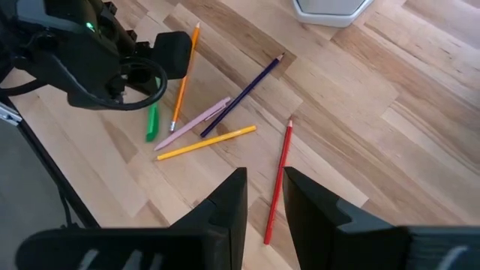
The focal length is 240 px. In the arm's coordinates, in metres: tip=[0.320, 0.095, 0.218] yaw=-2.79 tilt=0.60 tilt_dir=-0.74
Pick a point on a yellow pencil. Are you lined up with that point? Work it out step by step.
Yellow pencil: at (206, 142)
Where the gripper would land if lowered vertically: (303, 175)
Error right in the picture ≈ -0.137 m
Error up in the picture ≈ 0.049 m
Picture right, in the arm's axes = (cos(yaw), sin(yaw)) = (cos(-2.79), sin(-2.79)) = (-0.939, -0.344)
Picture up, in the arm's axes = (-sin(yaw), cos(yaw)) = (0.344, -0.939)
Move = error right * picture right + error up * picture up = -0.137 * (-0.939, -0.344) + 0.049 * (0.344, -0.939) = (0.145, 0.001) m
Target = tip + move = (0.320, 0.095) + (0.145, 0.001) = (0.465, 0.096) m
Length of the move = sqrt(0.145^2 + 0.001^2) = 0.145 m
Lined up (within 0.02 m)? 0.145 >= 0.02, so no
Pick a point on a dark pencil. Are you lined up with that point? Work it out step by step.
Dark pencil: at (241, 94)
Where the gripper would land if lowered vertically: (303, 175)
Error right in the picture ≈ -0.083 m
Error up in the picture ≈ 0.118 m
Picture right, in the arm's axes = (cos(yaw), sin(yaw)) = (cos(-2.79), sin(-2.79)) = (-0.939, -0.344)
Picture up, in the arm's axes = (-sin(yaw), cos(yaw)) = (0.344, -0.939)
Move = error right * picture right + error up * picture up = -0.083 * (-0.939, -0.344) + 0.118 * (0.344, -0.939) = (0.119, -0.082) m
Target = tip + move = (0.320, 0.095) + (0.119, -0.082) = (0.439, 0.013) m
Length of the move = sqrt(0.119^2 + (-0.082)^2) = 0.145 m
Lined up (within 0.02 m)? 0.145 >= 0.02, so no
